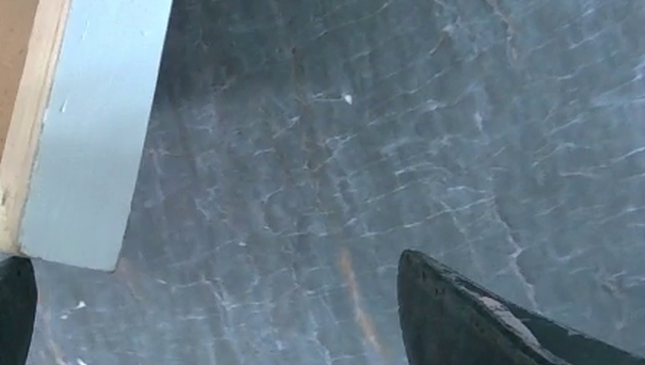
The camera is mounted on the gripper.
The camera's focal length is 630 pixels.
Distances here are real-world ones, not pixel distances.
The distance separating pixel (x=625, y=143) and pixel (x=564, y=178) is roughly 2.6 cm.
Going straight from pixel (x=343, y=135) to pixel (x=317, y=156) covers 1.9 cm.
Depth-wise, of pixel (x=446, y=154) and pixel (x=83, y=301), the nearer is pixel (x=446, y=154).
